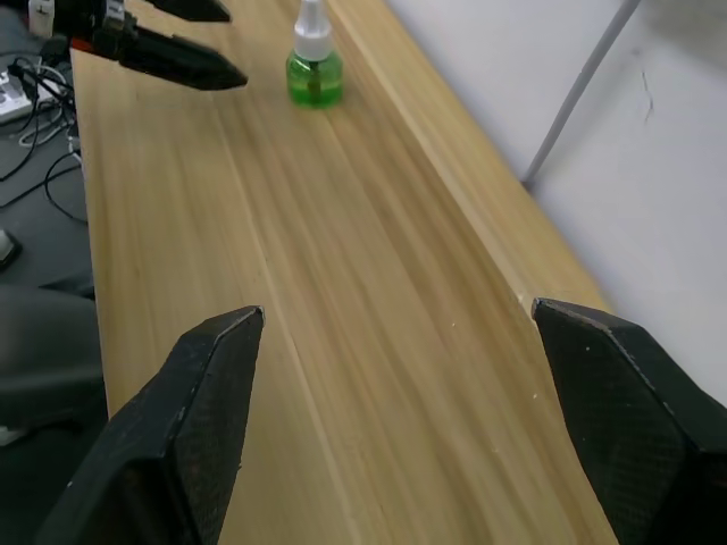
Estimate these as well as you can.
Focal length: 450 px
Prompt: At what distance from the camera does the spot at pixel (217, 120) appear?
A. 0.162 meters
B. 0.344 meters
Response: B

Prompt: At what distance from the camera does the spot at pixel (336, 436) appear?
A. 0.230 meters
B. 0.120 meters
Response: A

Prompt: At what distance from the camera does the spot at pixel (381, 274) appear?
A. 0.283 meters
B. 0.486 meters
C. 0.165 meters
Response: A

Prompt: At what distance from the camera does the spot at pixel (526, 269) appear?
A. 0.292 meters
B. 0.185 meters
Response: A

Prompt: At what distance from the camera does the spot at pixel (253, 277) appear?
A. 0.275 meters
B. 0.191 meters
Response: A

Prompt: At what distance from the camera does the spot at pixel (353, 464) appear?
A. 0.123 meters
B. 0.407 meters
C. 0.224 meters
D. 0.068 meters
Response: C

